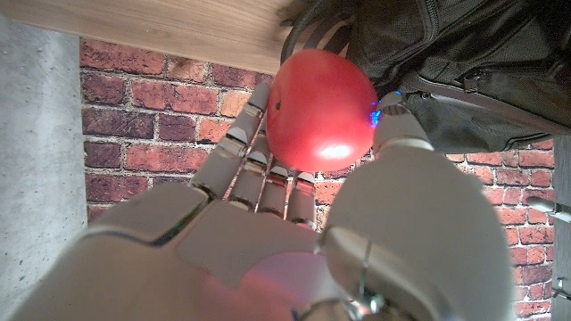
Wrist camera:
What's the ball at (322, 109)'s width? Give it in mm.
61 mm
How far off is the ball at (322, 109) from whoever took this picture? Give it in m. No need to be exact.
0.11 m
